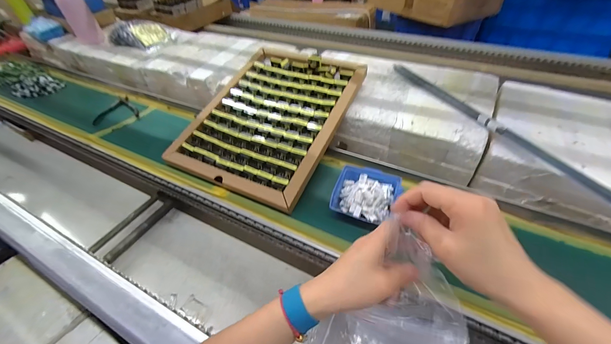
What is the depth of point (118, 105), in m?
0.71
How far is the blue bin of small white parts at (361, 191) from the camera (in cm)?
44.6
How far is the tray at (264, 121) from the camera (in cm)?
56.8
